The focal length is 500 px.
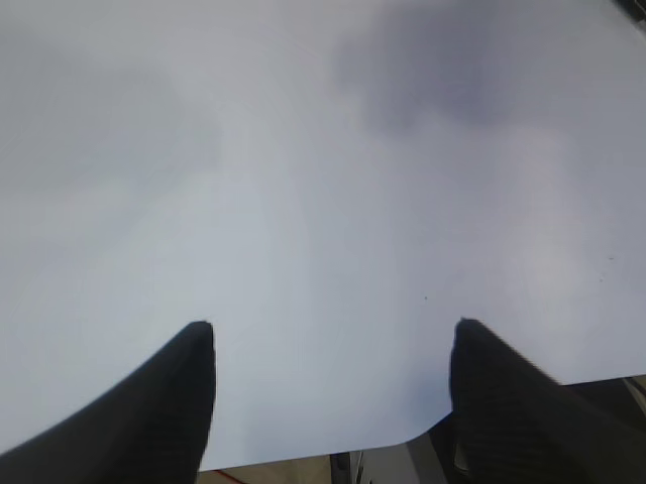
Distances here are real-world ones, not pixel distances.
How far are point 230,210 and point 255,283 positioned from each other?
1.72 inches

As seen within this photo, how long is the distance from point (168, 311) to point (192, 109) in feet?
0.368

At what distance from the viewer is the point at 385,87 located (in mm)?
263

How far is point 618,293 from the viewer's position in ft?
0.947

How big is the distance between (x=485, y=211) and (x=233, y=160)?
0.462 ft

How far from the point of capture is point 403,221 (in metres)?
0.276

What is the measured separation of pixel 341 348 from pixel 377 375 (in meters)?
0.027

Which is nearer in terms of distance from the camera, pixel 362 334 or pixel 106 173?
pixel 106 173

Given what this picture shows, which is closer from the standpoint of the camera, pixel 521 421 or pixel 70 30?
pixel 521 421

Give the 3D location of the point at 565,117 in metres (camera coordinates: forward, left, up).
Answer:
(0.270, -0.131, 0.058)

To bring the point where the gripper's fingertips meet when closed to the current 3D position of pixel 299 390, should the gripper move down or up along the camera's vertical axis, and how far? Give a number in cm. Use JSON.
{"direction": "down", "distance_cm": 6.5}

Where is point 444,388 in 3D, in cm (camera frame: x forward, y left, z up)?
(29.4, -7.2, -9.6)

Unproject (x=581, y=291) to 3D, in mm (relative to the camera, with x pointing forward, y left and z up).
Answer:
(287, -149, -38)

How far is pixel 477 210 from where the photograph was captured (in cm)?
27.6

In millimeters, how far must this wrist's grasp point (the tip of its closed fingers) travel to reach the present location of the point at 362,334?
170

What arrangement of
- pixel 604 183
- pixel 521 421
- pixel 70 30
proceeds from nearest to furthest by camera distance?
pixel 521 421
pixel 70 30
pixel 604 183

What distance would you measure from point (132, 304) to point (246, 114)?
0.123m

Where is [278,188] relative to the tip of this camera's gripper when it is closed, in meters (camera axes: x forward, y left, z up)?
(0.149, 0.027, 0.052)

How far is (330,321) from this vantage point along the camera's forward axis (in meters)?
0.284

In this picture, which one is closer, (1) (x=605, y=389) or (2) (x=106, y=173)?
(2) (x=106, y=173)

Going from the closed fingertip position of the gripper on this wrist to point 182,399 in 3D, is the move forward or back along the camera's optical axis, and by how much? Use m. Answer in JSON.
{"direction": "back", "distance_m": 0.024}

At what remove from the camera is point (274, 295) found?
0.280 metres

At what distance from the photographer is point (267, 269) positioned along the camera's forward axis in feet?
0.910

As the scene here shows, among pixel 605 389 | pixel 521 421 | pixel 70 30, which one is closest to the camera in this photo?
pixel 521 421

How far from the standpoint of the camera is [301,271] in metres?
0.278

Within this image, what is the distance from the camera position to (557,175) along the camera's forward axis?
10.83 inches

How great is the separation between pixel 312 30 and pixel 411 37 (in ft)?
0.169
